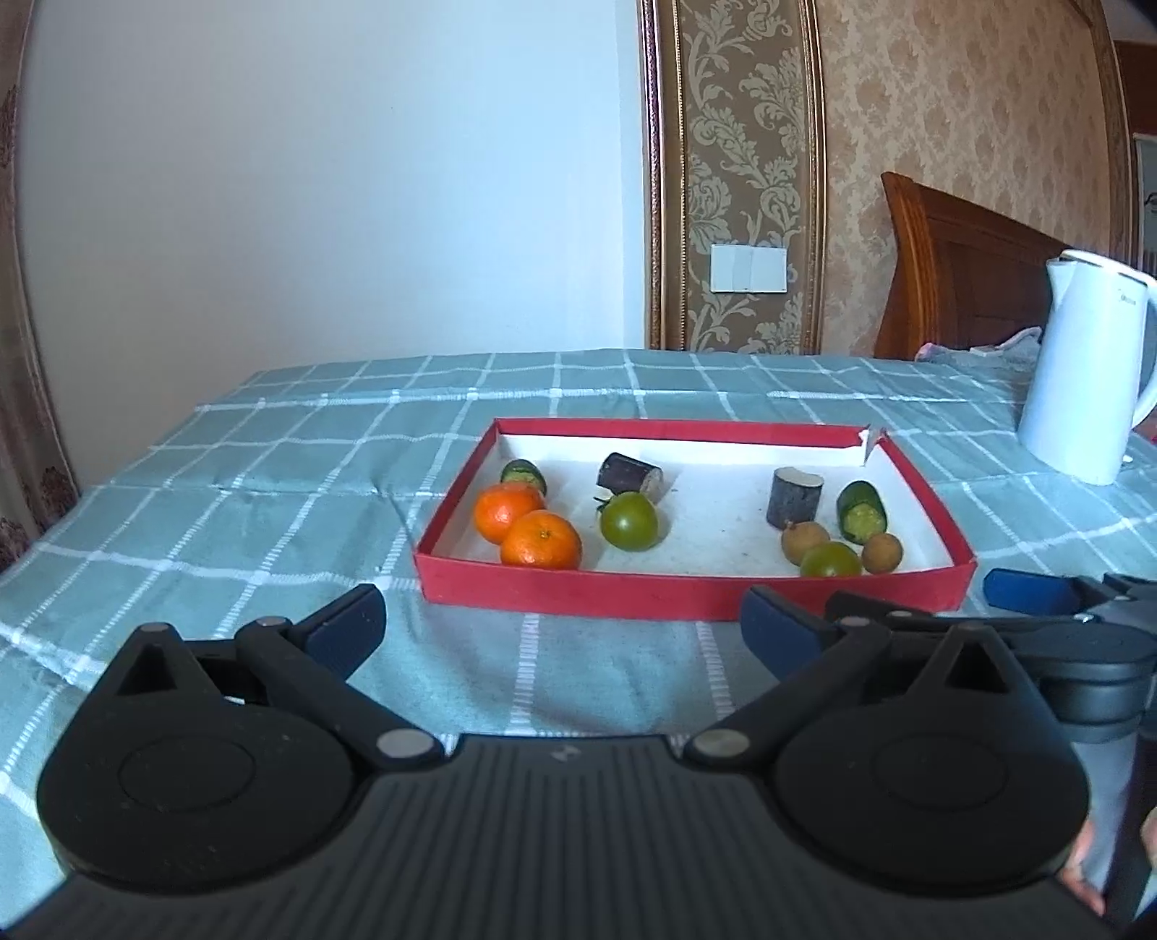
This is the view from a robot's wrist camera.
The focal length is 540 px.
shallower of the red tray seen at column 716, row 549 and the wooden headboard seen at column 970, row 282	the red tray
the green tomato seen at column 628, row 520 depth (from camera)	0.303 metres
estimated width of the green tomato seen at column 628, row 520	0.034 metres
